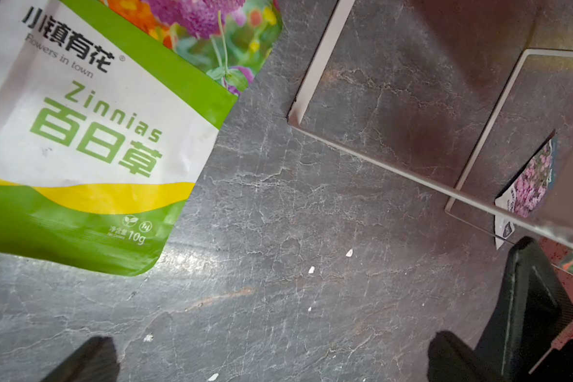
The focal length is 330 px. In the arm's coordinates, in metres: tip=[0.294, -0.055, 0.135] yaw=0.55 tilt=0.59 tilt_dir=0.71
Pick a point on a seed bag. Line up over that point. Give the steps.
Seed bag: pixel (56, 161)
Spot straight below the gripper: (157, 192)
Gap right in the picture ~ -0.043 m
Gap up in the picture ~ 0.027 m
Picture right, in the arm's axes = (cos(yaw), sin(yaw)) = (cos(0.55), sin(0.55)) = (0.853, 0.523)
Picture up, in the arm's axes = (-sin(yaw), cos(yaw)) = (-0.523, 0.853)
Move = gap right * picture right + gap up * picture up = -0.043 * (0.853, 0.523) + 0.027 * (-0.523, 0.853) = (-0.051, 0.001) m
Target = tip + move = (0.294, -0.055) + (-0.051, 0.001) = (0.243, -0.054) m
Length of the move = sqrt((-0.051)**2 + 0.001**2) = 0.051 m
Lined up already (within 0.02 m)? 0.051 >= 0.02, so no
